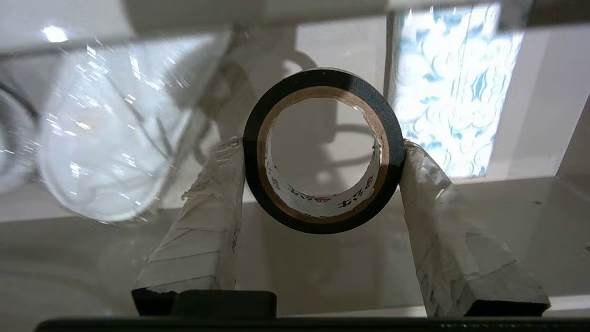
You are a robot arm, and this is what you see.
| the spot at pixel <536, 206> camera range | 30.5 cm |
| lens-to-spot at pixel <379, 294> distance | 25.1 cm |
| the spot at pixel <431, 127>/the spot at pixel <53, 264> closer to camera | the spot at pixel <431, 127> |
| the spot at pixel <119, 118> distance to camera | 25.4 cm |
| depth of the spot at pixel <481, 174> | 29.0 cm |
